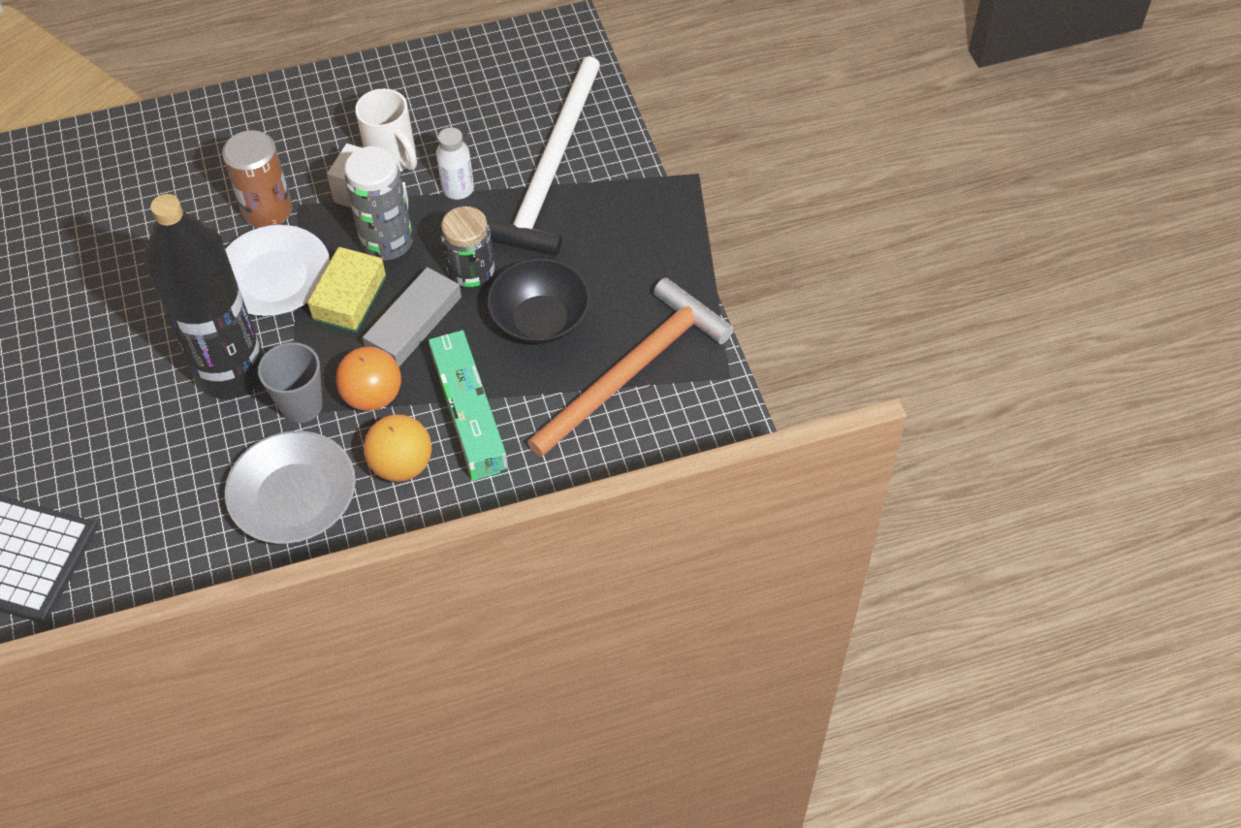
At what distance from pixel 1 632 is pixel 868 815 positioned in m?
1.377

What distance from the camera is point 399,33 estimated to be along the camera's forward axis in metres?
3.481

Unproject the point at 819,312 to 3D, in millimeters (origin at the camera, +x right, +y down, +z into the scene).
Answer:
(385, -196, 3050)

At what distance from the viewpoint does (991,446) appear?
2881 millimetres

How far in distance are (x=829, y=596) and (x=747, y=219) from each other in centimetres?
156.6

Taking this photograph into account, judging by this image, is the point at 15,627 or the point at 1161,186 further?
the point at 1161,186

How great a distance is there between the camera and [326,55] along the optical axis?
11.310ft

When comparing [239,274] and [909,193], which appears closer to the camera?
[239,274]

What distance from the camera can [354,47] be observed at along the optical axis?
345.9cm

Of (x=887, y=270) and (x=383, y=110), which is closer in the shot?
(x=383, y=110)

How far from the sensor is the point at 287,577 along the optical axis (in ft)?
4.474

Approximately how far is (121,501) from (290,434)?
20.9 centimetres

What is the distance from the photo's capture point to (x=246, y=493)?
1840mm

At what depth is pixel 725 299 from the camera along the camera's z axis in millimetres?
3072

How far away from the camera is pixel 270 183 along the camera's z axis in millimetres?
2003

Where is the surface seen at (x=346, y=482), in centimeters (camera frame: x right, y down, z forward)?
(-31.9, 7.9, 183.7)

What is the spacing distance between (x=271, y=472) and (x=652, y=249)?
562 mm
